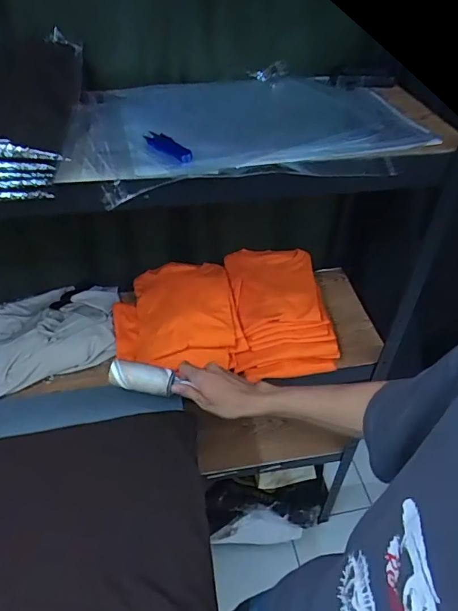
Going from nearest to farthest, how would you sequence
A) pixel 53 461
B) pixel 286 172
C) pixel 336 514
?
pixel 286 172 → pixel 53 461 → pixel 336 514

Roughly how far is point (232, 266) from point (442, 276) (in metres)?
0.520

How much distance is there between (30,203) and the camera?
1.726 feet

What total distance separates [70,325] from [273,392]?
49.5 cm

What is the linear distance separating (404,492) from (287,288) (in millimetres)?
584

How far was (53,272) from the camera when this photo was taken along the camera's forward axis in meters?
1.045

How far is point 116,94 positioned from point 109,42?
15.0cm

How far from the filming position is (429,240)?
70.1 cm

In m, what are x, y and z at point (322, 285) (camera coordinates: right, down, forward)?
(0.238, -0.051, 1.132)

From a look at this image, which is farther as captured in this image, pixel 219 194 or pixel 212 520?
pixel 212 520

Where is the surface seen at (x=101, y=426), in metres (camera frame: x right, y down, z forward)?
(-0.220, 0.209, 0.768)

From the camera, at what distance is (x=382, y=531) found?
0.392 meters

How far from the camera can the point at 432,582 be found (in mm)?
306

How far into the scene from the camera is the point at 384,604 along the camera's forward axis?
366 millimetres

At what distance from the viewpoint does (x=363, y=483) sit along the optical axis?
1.622 meters

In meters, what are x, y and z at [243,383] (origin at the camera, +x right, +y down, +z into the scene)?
(0.023, 0.122, 0.699)

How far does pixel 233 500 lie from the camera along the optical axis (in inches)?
58.29

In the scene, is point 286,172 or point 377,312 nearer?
point 286,172

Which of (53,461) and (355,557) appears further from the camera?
(53,461)

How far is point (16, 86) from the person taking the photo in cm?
62.5

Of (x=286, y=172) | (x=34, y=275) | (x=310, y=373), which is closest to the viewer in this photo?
(x=286, y=172)

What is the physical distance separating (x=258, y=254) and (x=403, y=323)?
0.361 m

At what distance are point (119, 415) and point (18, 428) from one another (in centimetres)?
16.9
